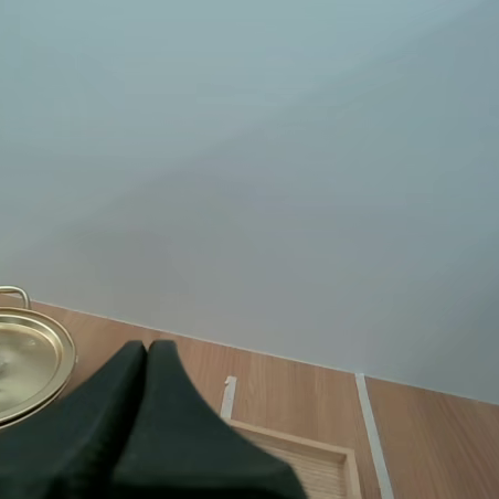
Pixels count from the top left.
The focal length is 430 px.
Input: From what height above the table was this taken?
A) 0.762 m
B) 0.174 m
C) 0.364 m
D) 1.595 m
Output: C
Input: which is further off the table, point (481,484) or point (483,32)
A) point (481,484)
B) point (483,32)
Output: B
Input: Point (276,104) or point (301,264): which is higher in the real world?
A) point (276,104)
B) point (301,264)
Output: A
